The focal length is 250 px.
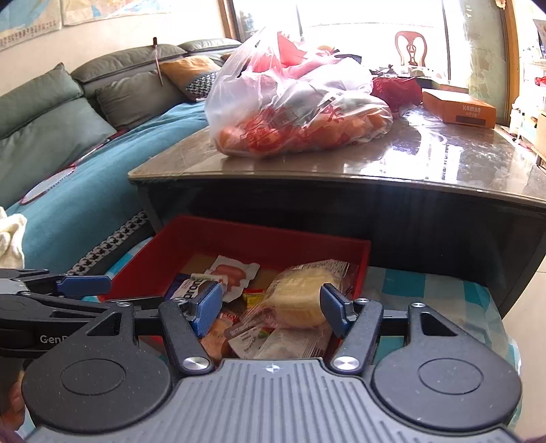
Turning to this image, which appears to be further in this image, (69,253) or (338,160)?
(69,253)

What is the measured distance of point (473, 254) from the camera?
23.4 cm

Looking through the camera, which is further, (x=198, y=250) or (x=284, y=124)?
(x=198, y=250)

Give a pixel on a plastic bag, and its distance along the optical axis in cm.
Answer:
[290,102], 27.2 cm

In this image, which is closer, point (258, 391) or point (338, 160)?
point (258, 391)

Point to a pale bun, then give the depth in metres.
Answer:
(300, 300), 0.206 metres

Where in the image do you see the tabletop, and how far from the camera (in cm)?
[426,163], 23.7 cm

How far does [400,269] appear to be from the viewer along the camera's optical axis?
0.297 m

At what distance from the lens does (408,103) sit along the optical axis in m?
0.376

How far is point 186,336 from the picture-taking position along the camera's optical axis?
6.8 centimetres

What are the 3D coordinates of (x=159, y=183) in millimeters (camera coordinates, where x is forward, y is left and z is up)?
(346, 165, 67)

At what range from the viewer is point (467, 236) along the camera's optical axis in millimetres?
223

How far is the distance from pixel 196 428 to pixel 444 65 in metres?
2.737

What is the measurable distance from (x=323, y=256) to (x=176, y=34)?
83.55 inches

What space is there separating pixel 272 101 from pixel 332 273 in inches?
8.20

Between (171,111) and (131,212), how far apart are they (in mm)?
703

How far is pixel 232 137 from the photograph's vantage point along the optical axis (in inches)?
11.75

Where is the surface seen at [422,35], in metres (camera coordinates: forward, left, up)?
(2.157, -1.977, 2.536)

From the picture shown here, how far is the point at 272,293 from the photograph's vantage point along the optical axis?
22.7 cm

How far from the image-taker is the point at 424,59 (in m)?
2.355
